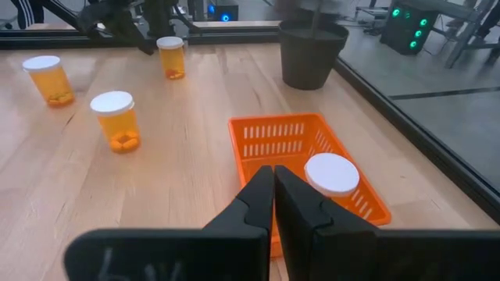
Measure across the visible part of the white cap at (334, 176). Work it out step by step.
Actual size ≈ 4.6 cm
Endpoints: (309, 158), (353, 190)
Size in the image = √((353 - 309)² + (190 - 158)²) = 54 px
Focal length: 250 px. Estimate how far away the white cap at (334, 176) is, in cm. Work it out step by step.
Distance from the camera = focal length · actual size / size in the image = 250 · 4.6 / 54 = 21.3 cm
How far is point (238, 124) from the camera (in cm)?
29.2
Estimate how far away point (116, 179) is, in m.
0.283
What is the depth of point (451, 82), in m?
2.507
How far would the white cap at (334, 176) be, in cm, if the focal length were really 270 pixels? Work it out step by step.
Distance from the camera = focal length · actual size / size in the image = 270 · 4.6 / 54 = 23.0 cm
